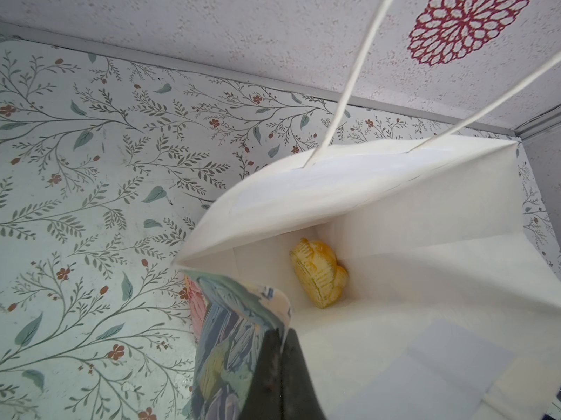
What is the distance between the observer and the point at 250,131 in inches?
15.81

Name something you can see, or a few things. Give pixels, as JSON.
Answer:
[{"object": "paper bag", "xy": [400, 203]}]

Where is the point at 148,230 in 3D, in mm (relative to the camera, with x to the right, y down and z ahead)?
(-177, 26, 316)

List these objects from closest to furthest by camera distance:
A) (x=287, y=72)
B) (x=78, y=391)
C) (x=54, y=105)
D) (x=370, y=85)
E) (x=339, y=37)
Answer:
(x=78, y=391)
(x=54, y=105)
(x=339, y=37)
(x=287, y=72)
(x=370, y=85)

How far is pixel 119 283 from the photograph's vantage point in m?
0.291

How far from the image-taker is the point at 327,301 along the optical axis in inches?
11.94

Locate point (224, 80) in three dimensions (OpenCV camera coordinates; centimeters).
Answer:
(-9.9, -21.4, 41.4)

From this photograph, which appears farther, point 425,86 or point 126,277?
point 425,86

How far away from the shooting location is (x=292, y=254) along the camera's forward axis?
32.4 centimetres

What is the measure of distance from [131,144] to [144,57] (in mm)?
149

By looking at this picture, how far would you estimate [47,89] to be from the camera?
12.74 inches

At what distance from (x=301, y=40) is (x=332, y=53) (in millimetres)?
66

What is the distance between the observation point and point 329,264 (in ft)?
1.002

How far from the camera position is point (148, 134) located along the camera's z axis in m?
0.349

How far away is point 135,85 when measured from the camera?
363 mm

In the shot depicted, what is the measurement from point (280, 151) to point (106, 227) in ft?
0.894

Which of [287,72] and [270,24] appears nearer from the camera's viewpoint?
[270,24]

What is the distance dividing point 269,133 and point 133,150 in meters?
0.210
